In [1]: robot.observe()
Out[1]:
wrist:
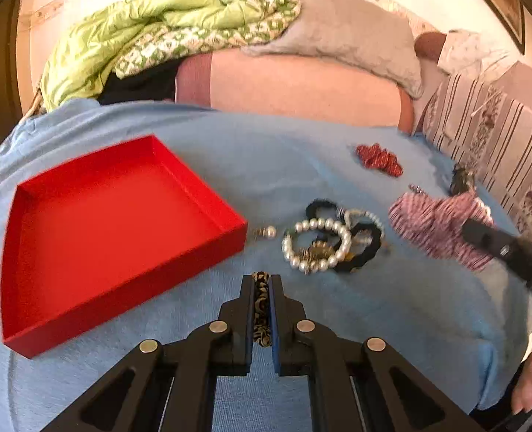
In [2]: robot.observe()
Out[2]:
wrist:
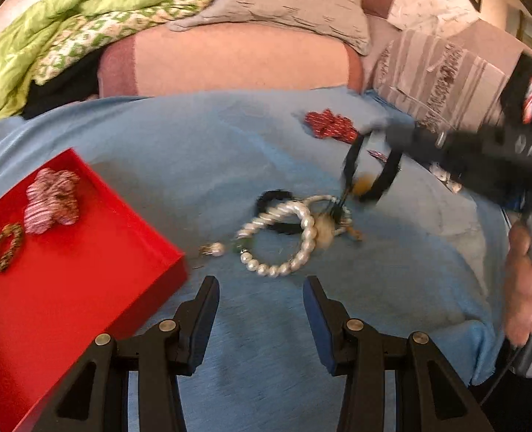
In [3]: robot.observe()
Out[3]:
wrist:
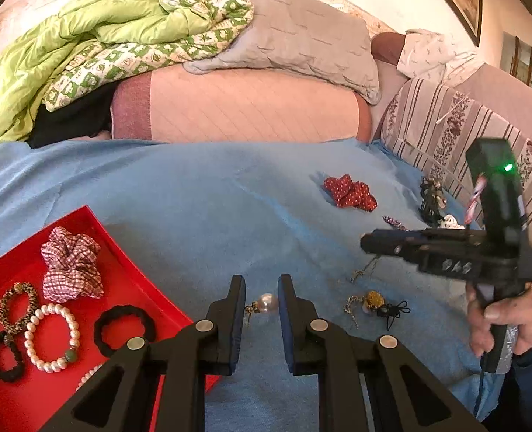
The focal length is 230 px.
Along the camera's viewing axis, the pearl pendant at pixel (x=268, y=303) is five inches out.
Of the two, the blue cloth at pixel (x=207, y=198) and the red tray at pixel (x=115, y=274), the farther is the blue cloth.
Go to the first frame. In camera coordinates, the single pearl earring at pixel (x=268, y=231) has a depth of nine inches.
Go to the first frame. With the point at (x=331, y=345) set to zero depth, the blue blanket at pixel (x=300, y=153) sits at twelve inches.
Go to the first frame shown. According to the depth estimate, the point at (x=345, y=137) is nineteen inches from the camera.
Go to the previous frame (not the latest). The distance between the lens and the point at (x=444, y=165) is four inches.
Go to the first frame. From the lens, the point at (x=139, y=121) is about fifteen inches away.
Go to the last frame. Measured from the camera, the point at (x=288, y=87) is twenty-one inches away.
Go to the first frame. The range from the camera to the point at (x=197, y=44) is seventeen inches.
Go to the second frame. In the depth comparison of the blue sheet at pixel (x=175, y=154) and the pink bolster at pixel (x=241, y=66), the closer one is the blue sheet.
